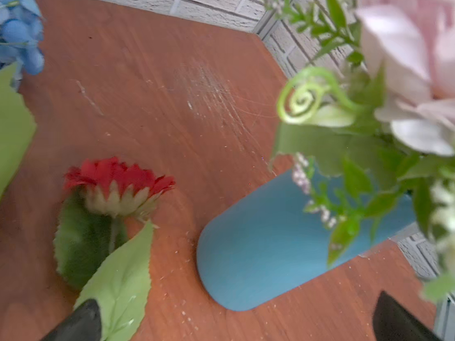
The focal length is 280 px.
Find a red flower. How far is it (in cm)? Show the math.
Pixel: (121, 188)
Endpoints: (67, 172), (156, 202)
Size in the image = √((156 − 67)² + (202 − 172)²) = 94 px
True size ≈ 7.8 cm
Distance from the camera = focal length × true size ÷ size in the image = 280 × 7.8 ÷ 94 = 23.2 cm
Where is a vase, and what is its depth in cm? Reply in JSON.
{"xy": [263, 245], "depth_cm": 23.6}
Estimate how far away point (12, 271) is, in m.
0.213
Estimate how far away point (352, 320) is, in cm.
40.1
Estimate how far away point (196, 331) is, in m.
0.269
